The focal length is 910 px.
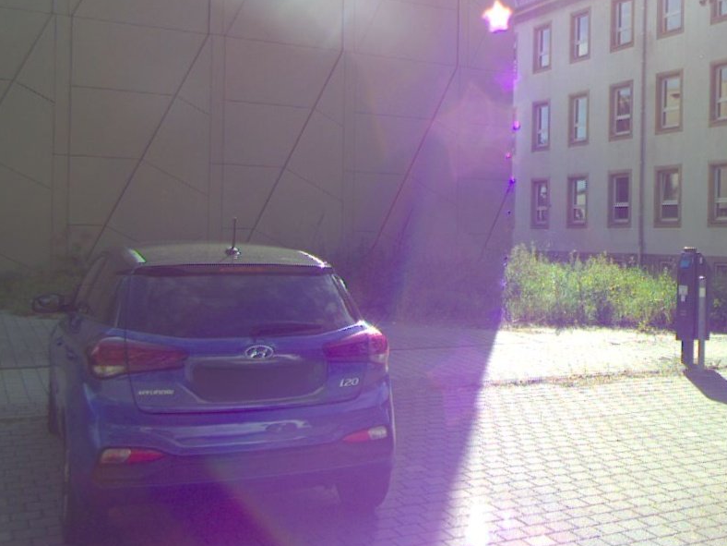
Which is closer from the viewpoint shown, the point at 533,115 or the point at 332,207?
the point at 332,207

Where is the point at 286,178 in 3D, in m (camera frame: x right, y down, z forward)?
(-1.50, -1.86, 18.95)

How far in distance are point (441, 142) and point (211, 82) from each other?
16.7 ft

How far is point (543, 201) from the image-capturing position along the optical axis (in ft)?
133

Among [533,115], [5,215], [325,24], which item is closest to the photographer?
[5,215]

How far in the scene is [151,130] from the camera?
1795cm

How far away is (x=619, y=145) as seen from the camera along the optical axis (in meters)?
35.3

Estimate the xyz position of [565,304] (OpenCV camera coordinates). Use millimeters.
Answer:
(3368, 516, 14823)

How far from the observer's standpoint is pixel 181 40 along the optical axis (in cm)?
1808

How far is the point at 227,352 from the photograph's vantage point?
15.4ft

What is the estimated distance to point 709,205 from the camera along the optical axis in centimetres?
3083

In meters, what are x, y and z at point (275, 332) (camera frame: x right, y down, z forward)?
(-0.43, 0.29, 4.84)

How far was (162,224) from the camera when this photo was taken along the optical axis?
18.1m

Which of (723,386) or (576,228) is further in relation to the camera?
(576,228)

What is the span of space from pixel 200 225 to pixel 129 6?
415cm

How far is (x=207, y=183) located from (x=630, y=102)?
71.2 feet

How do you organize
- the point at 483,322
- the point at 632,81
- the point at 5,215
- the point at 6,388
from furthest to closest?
the point at 632,81
the point at 5,215
the point at 483,322
the point at 6,388

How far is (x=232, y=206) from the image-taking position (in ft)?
61.0

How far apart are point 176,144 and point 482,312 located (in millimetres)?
7113

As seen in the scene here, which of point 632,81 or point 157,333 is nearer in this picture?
point 157,333

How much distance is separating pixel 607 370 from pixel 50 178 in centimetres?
1141

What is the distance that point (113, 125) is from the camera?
17718mm

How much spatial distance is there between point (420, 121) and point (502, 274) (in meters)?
5.18
